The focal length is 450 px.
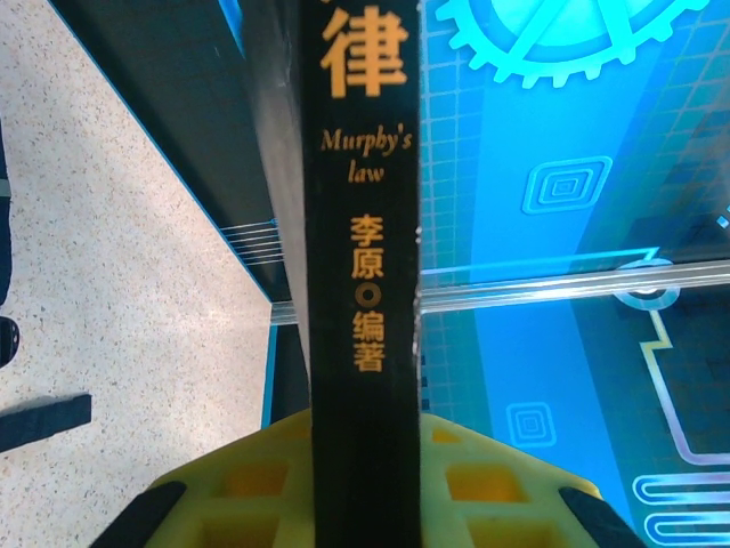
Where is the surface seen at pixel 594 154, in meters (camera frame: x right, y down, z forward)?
(0.322, -0.166, 0.617)

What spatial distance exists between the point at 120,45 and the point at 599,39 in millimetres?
507

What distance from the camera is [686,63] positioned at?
50.0 centimetres

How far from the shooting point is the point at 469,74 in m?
0.511

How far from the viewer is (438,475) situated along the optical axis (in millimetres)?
66

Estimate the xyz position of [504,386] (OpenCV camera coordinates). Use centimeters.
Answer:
(25.8, 20.9, 81.8)

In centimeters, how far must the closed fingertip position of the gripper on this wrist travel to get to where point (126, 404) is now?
43.5

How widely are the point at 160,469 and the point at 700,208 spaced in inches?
34.28

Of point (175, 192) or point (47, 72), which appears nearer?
point (47, 72)

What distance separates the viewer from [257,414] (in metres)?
0.770

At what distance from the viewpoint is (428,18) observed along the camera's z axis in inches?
17.96

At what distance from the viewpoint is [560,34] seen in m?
0.471

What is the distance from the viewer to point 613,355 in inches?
31.83

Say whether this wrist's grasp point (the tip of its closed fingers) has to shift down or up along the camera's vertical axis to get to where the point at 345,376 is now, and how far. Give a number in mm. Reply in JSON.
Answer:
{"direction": "up", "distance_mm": 22}

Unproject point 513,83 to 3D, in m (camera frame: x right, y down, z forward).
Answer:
(0.176, -0.224, 0.521)

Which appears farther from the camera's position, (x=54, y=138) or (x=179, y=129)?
(x=179, y=129)

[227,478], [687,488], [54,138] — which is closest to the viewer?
[227,478]

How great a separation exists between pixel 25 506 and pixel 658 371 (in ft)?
2.944

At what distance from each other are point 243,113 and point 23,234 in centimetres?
27.9

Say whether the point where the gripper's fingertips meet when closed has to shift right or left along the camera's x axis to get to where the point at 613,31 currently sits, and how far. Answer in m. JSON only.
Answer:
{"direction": "right", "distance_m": 0.263}

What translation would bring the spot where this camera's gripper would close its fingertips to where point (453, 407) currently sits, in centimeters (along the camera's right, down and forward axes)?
(16.2, 21.3, 72.8)

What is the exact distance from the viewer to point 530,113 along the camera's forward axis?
55.8cm

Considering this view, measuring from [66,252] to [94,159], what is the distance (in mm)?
105

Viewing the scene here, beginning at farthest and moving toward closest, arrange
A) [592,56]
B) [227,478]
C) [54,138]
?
[592,56], [54,138], [227,478]

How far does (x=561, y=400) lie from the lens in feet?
2.586

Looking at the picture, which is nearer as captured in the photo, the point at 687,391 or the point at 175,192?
the point at 175,192

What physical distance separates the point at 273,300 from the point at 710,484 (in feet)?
2.658
